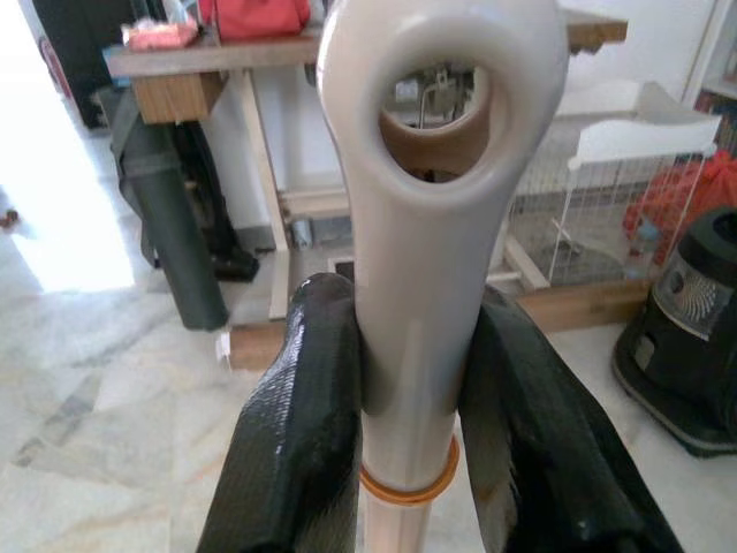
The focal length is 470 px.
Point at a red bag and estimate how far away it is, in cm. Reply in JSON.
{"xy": [242, 20], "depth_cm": 87.5}
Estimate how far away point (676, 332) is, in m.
0.882
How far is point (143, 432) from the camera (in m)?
0.989
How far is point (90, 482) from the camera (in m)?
0.907
